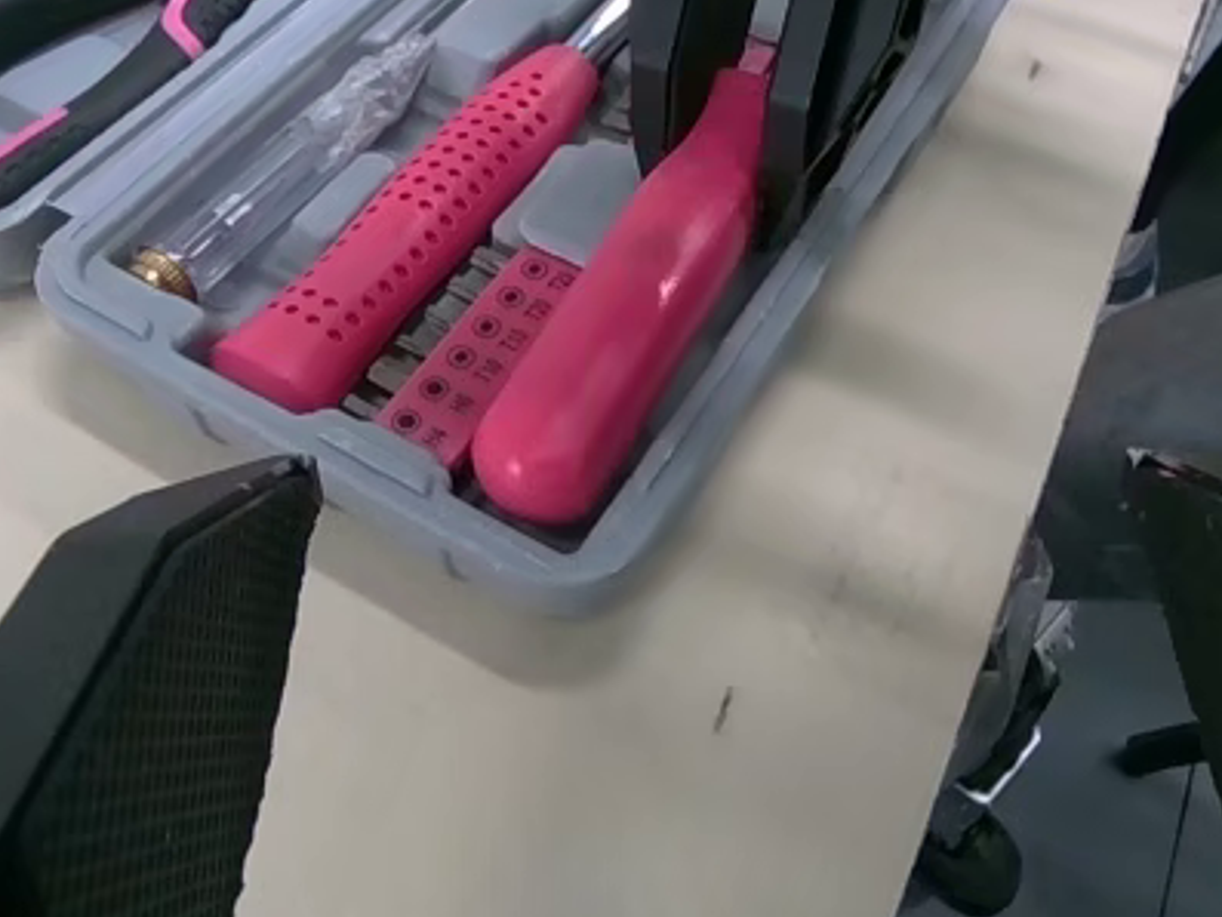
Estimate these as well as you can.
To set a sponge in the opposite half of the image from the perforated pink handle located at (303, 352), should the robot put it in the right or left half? right
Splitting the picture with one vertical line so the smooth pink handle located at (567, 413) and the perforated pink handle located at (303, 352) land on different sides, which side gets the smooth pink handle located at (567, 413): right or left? right
